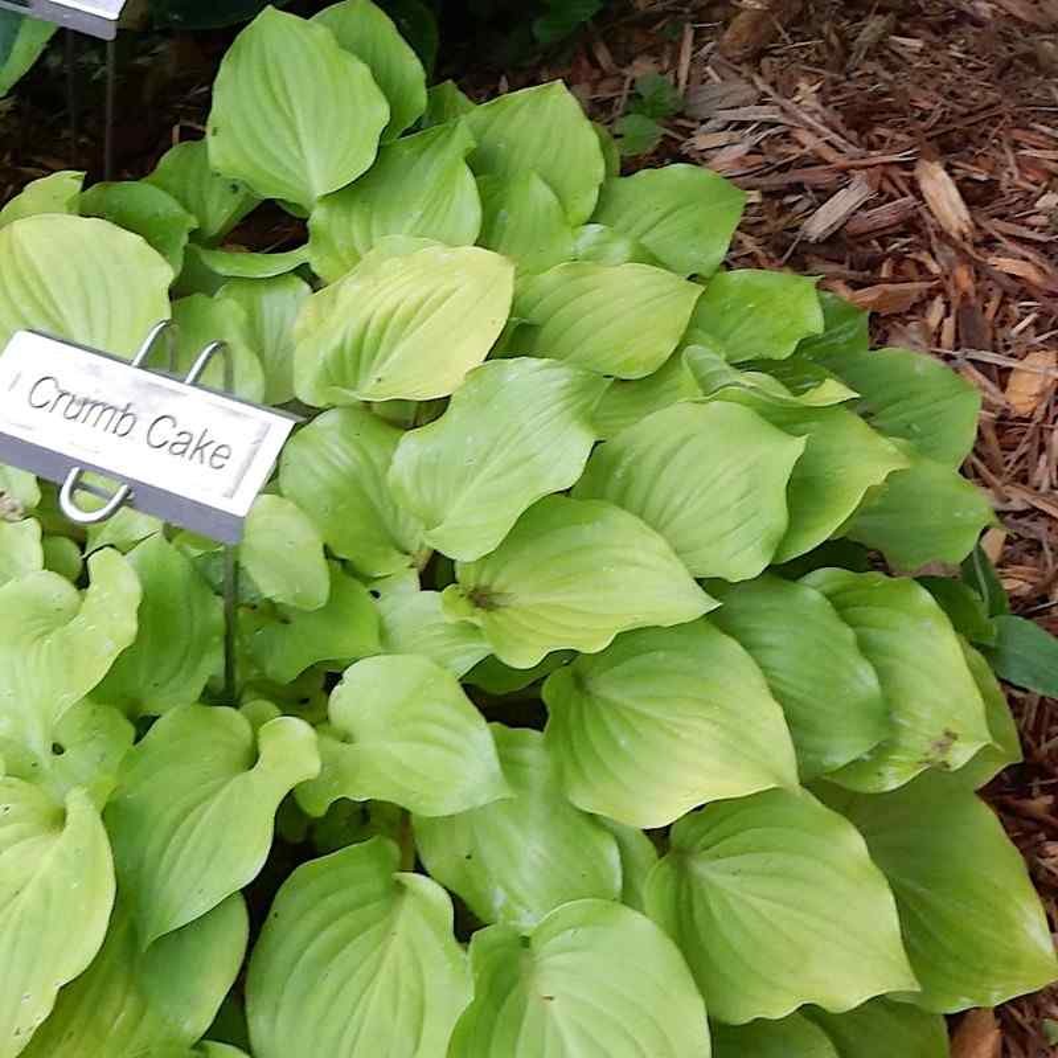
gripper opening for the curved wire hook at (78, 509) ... 18 millimetres
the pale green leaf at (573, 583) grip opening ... 51 millimetres
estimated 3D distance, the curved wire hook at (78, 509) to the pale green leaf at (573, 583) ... 163 millimetres
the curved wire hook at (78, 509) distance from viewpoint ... 539 millimetres
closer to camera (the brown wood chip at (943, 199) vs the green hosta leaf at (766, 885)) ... the green hosta leaf
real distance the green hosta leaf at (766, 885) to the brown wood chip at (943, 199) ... 439 millimetres
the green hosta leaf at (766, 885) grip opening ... 73 millimetres
